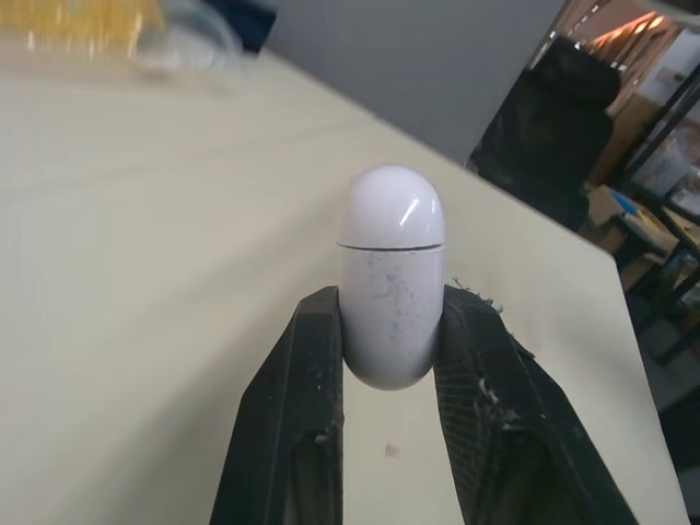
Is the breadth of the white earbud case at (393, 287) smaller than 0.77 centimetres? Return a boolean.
false
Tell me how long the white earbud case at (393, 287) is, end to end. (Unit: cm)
4.2 centimetres
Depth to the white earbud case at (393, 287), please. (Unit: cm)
7.5 centimetres
